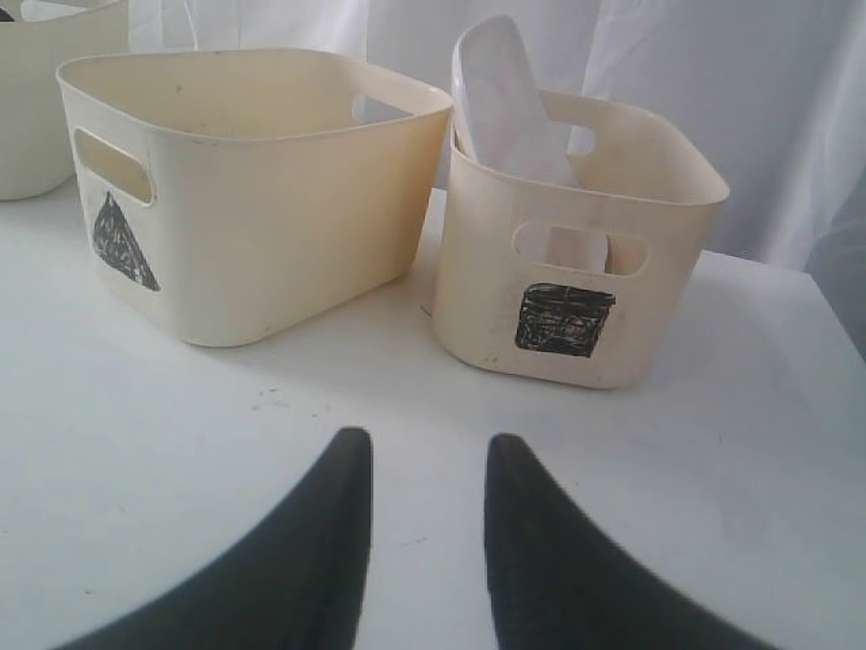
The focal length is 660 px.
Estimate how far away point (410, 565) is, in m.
0.318
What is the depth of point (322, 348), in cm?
46.0
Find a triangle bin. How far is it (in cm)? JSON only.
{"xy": [245, 190], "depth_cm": 37.4}
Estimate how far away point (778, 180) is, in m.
0.730
